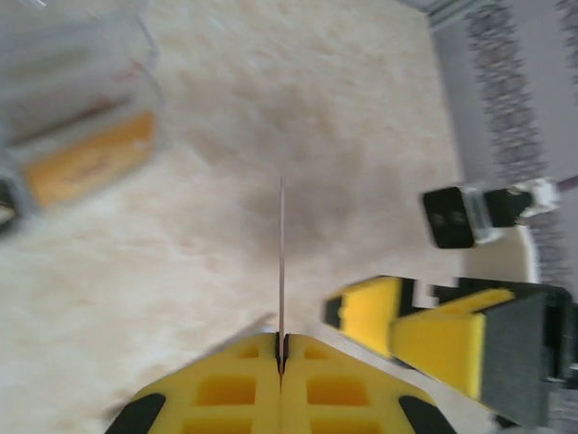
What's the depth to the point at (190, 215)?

It's about 0.309m away.

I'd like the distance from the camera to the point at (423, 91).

Approximately 0.619m.

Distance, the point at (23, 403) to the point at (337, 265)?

That's roughly 0.296m.

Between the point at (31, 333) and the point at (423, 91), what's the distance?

0.614m or so.

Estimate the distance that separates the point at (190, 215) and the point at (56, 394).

About 0.153m.

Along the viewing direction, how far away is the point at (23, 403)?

I'd estimate 0.217m.

